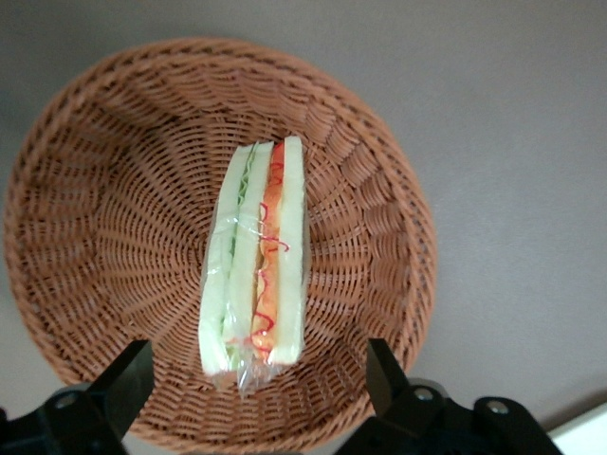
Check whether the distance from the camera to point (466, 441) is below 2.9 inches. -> no
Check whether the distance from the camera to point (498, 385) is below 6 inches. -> no
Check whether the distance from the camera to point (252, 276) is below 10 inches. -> yes
